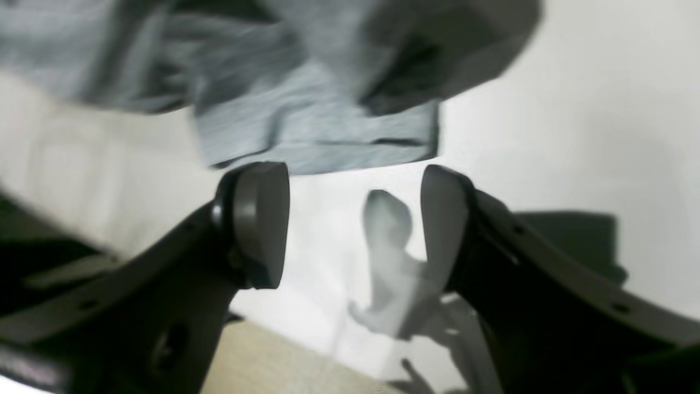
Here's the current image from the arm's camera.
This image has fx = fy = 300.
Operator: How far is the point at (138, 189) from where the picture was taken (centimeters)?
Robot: Roughly 26.6 cm.
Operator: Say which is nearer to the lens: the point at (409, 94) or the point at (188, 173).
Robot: Looks like the point at (409, 94).
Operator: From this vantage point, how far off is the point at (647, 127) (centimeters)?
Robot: The camera is 14.3 cm from the point at (647, 127).
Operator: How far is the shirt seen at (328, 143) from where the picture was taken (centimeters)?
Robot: The shirt seen at (328, 143) sits about 20.4 cm away.
